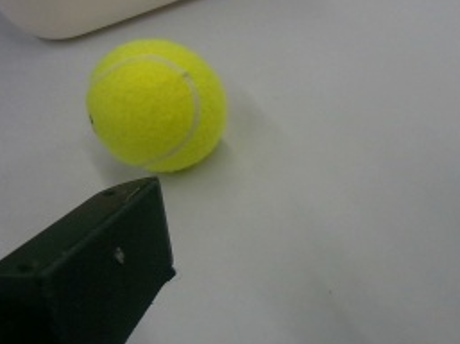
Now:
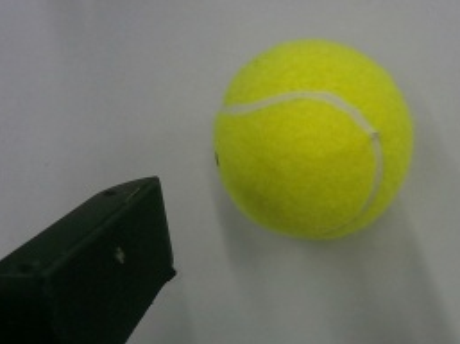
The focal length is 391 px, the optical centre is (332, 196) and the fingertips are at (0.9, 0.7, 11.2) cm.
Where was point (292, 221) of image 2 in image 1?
[147, 137]
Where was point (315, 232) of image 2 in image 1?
[166, 146]
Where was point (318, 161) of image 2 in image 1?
[151, 89]
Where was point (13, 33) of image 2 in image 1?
out of view
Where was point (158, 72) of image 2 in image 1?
[43, 112]
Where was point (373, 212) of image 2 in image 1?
[204, 131]
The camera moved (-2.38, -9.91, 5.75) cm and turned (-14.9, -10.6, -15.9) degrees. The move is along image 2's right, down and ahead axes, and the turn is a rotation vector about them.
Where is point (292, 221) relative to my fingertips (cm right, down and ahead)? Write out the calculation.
Same point in image 1: (147, 137)
Lens distortion: small
Without the rotation = (147, 137) rotated by (14.9, 10.6, 15.9) degrees = (254, -7)
Disparity in y = -7 − 221 = -228 px
Pixels from centre = -7 − 196 = -203 px
Depth = (focal length × move down − pixels from centre × move ahead) ÷ disparity = (391 × (-9.91) − (-203) × 5.75) ÷ (-228) = (-3874.81 − (-1167.25)) ÷ (-228) = -2707.56 ÷ (-228) = 11.9 cm
Right of the camera = (x − centre x) × depth ÷ focal length = (292 − 332) × 11.9 ÷ 391 = -1.2 cm
Down from the camera = (y − centre y) × depth ÷ focal length = (221 − 196) × 11.9 ÷ 391 = 0.8 cm
Offset = (right, down, depth) − fingertips = (-1.2, 0.8, 11.9) − (0.9, 0.7, 11.2) = (-2.1, 0.1, 0.7) cm
Between the fingers? maybe
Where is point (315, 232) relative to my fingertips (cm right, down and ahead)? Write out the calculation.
Same point in image 1: (166, 146)
Lens distortion: small
Without the rotation = (166, 146) rotated by (14.9, 10.6, 15.9) degrees = (270, 8)
Disparity in y = 8 − 232 = -224 px
Pixels from centre = 8 − 196 = -188 px
Depth = (focal length × move down − pixels from centre × move ahead) ÷ disparity = (391 × (-9.91) − (-188) × 5.75) ÷ (-224) = (-3874.81 − (-1081)) ÷ (-224) = -2793.81 ÷ (-224) = 12.5 cm
Right of the camera = (x − centre x) × depth ÷ focal length = (315 − 332) × 12.5 ÷ 391 = -0.5 cm
Down from the camera = (y − centre y) × depth ÷ focal length = (232 − 196) × 12.5 ÷ 391 = 1.2 cm
Offset = (right, down, depth) − fingertips = (-0.5, 1.2, 12.5) − (0.9, 0.7, 11.2) = (-1.4, 0.5, 1.3) cm
Between the fingers? maybe
